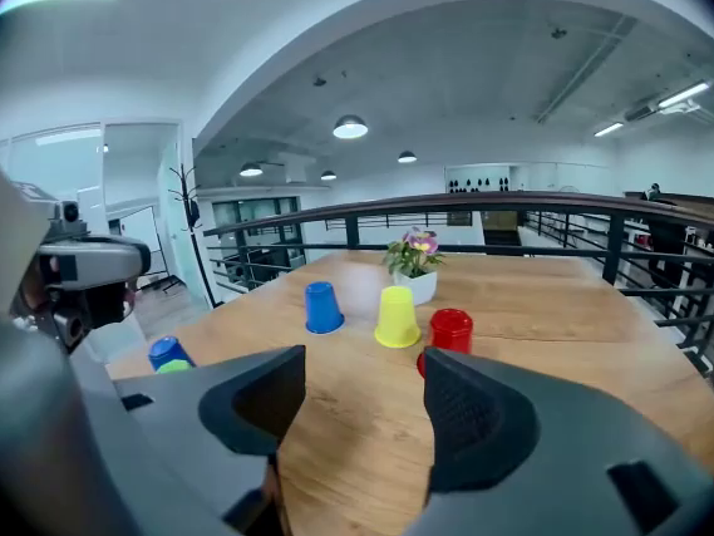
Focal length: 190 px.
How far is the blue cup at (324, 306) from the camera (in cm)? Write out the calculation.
True size ~ 5.7 cm
Edge pixels: (305, 308), (338, 306)
Size in the image = sqrt((338 - 305)**2 + (308 - 306)**2) = 33 px
Depth = focal length * true size / size in the image = 190 * 5.7 / 33 = 32.8 cm
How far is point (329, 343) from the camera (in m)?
0.29
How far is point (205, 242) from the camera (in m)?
1.82
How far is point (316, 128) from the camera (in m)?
4.22
